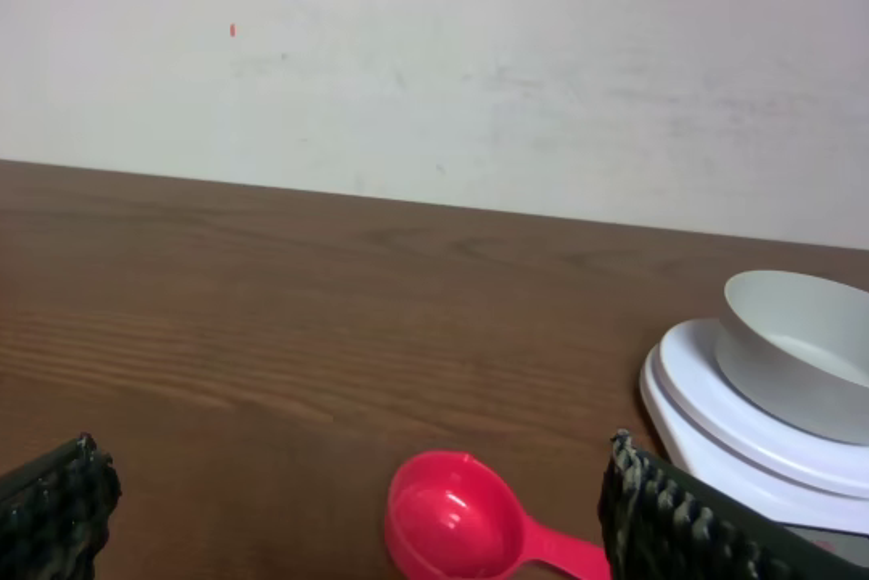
What's the spacing between the jaw tips and the scale near (797, 474)?
28.4 cm
What's the spacing between the jaw tips and the bowl near (797, 319)?
35.9 cm
What's the spacing between the jaw tips and the scoop near (461, 532)?
18.2 cm
